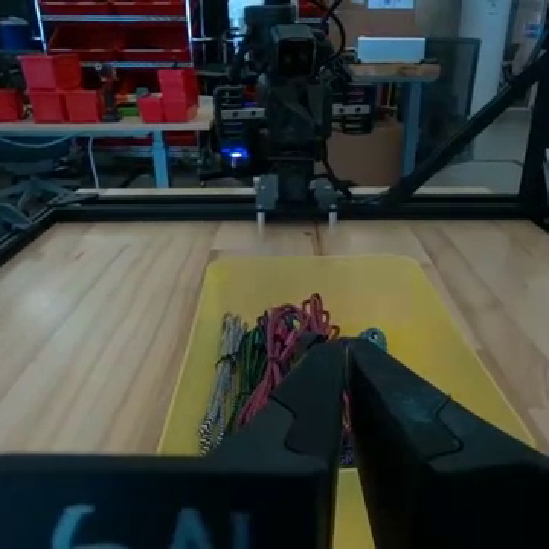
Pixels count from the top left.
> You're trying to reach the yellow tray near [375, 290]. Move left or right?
Right, as far as I can tell.
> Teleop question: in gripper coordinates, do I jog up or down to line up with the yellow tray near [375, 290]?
It's down.
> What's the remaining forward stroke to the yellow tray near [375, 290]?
The yellow tray near [375, 290]: 33.1 centimetres.
